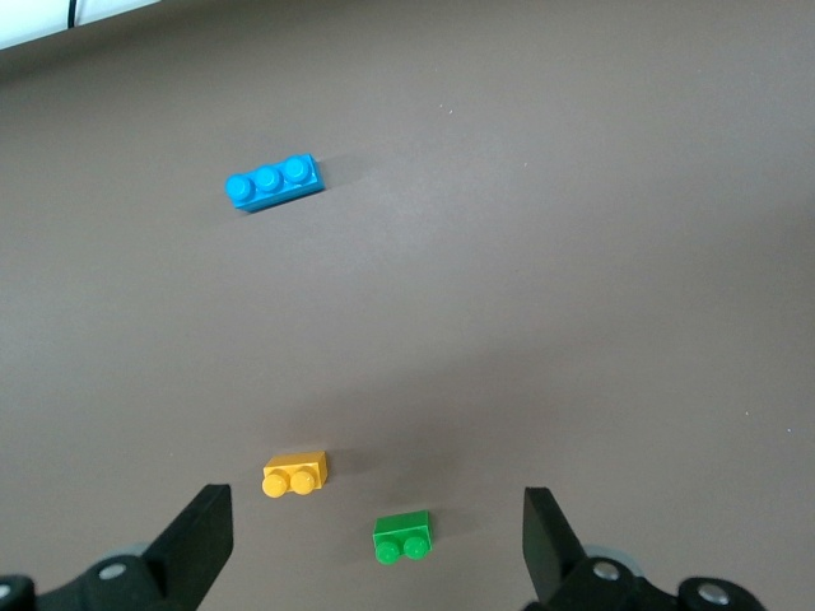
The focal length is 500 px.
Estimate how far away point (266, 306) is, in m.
0.571
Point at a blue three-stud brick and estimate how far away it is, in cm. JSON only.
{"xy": [278, 183], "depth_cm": 52.0}
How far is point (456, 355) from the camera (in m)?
0.570
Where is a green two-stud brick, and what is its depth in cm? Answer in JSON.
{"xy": [405, 533], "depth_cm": 54.7}
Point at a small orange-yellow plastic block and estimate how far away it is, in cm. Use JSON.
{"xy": [301, 474], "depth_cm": 53.1}
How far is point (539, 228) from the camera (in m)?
0.556
